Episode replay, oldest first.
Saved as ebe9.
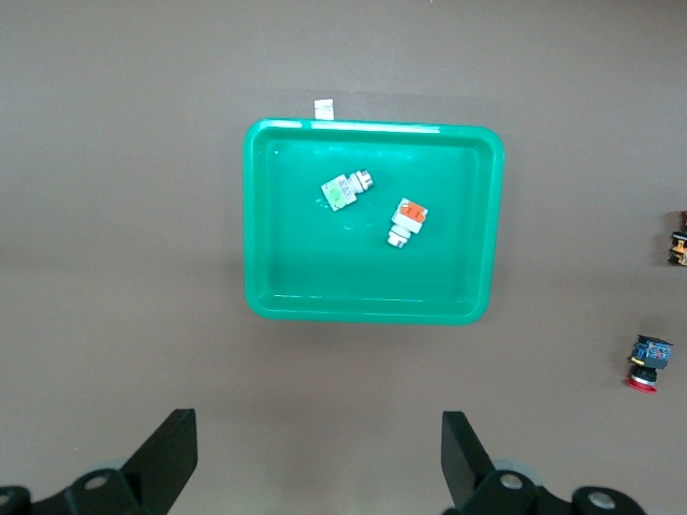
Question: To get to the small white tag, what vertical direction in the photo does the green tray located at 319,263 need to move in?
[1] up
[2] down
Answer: [1] up

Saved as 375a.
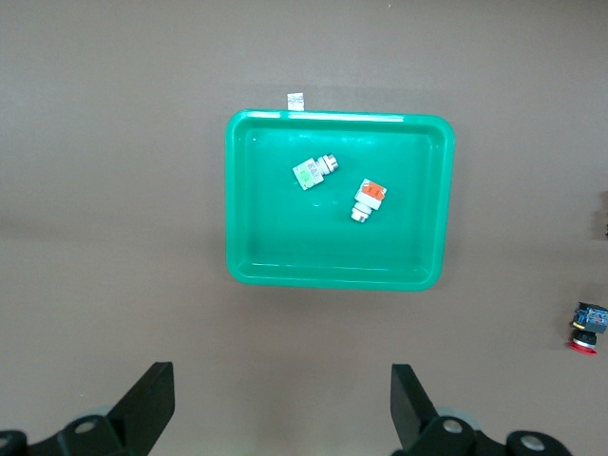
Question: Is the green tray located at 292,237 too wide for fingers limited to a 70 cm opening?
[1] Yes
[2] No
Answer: [2] No

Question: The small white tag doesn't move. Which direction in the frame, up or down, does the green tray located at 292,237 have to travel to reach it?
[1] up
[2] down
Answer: [1] up

